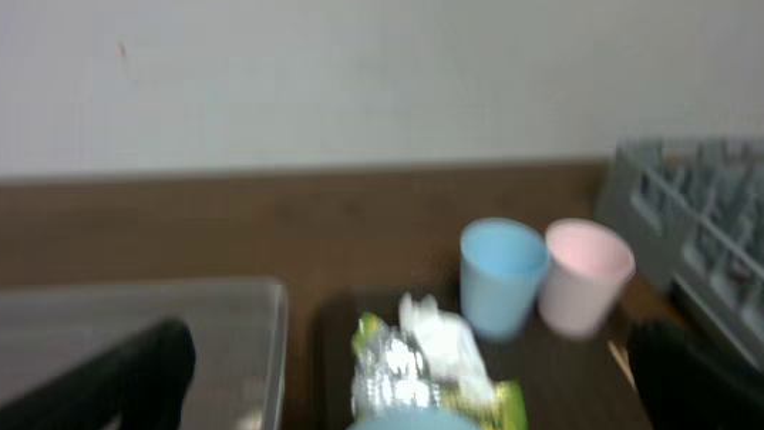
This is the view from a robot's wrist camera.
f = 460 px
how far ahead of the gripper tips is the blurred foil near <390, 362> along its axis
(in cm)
approximately 18.4 cm
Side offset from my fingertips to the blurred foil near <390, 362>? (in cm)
1.8 cm to the left
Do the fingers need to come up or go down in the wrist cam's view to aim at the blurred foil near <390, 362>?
down
